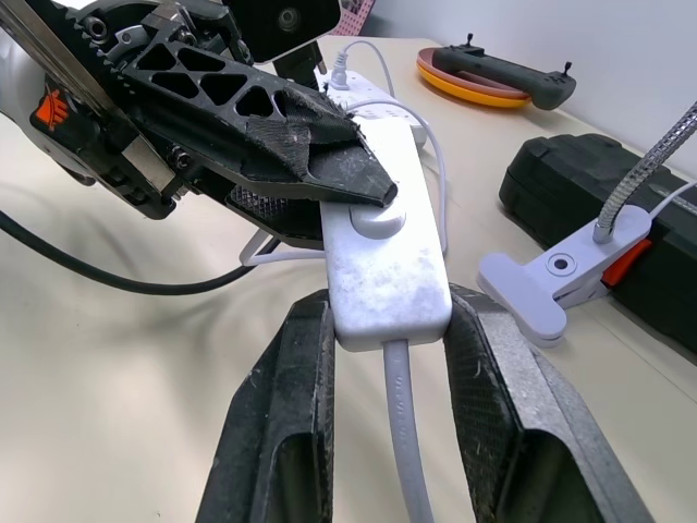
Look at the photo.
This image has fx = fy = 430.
Which one is closer up, the spot at x=453, y=94 or the small white oblong plastic switch at x=384, y=256? Answer in JSON. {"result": "small white oblong plastic switch at x=384, y=256"}
Identify the one closer to the camera: the spot at x=645, y=210 or the spot at x=107, y=375. Answer in JSON. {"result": "spot at x=107, y=375"}
Tell me the distance between the small white oblong plastic switch at x=384, y=256 and the spot at x=94, y=49. (Unit: mm) Answer in JSON. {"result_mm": 88}
What's the depth of the spot at x=94, y=49 in this frame? (Unit: mm) Answer in JSON. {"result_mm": 105}
Judge whether the spot at x=63, y=425 lies more than 300 mm away from the camera. Answer in JSON. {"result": false}
What depth does the camera see the spot at x=511, y=286 at? (Unit: mm) Answer in JSON. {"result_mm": 291}
depth from camera for the spot at x=323, y=190
(Unit: mm) Answer in JSON. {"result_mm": 101}
What is the Euclidean distance between the spot at x=107, y=375 and the spot at x=453, y=94? (Unit: mm) Answer in JSON. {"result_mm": 593}
